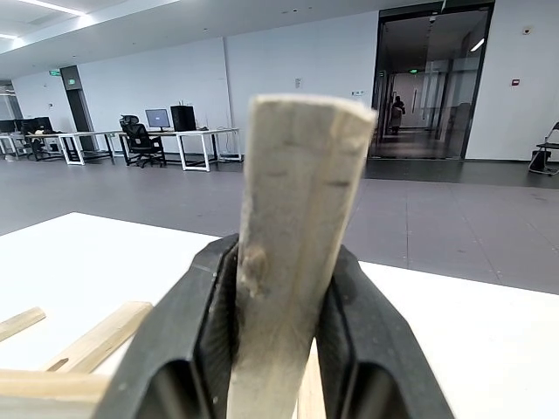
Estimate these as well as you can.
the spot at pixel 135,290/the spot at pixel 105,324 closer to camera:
spot at pixel 105,324
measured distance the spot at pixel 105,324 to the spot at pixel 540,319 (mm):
464
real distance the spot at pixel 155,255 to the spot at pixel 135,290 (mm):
86
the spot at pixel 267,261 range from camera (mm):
65
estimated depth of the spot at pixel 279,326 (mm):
72
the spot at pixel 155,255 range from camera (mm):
428
